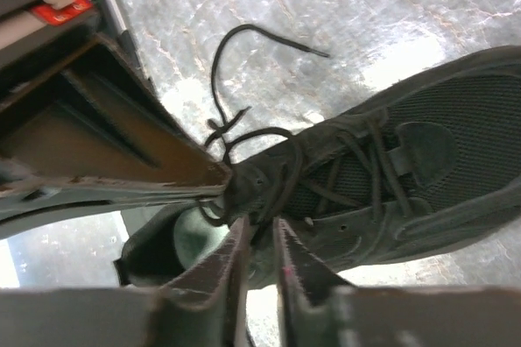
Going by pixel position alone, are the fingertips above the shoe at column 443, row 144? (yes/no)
no
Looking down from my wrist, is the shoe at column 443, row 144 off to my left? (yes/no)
no
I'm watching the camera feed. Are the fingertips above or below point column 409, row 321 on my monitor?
above
